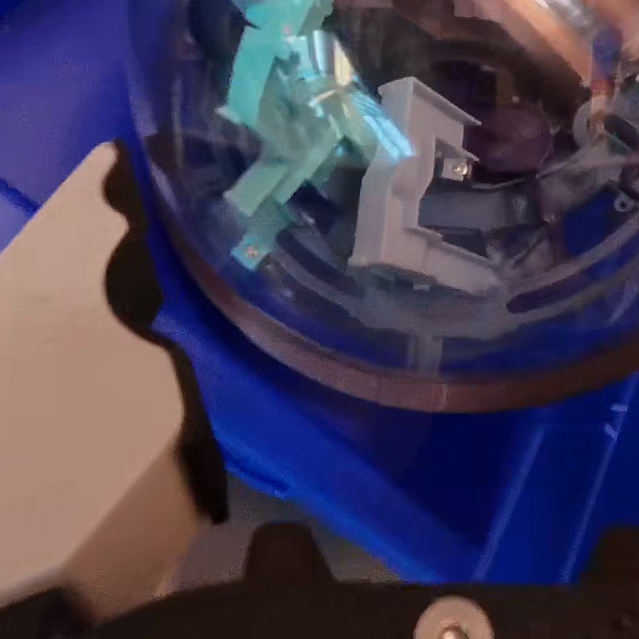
Looking at the point at (578,329) and the point at (78,75), what sits nearer the lens is the point at (578,329).
The scene depth at the point at (260,67) is 0.11 meters.
In this image, the depth of the point at (360,377) is roughly 0.14 meters.
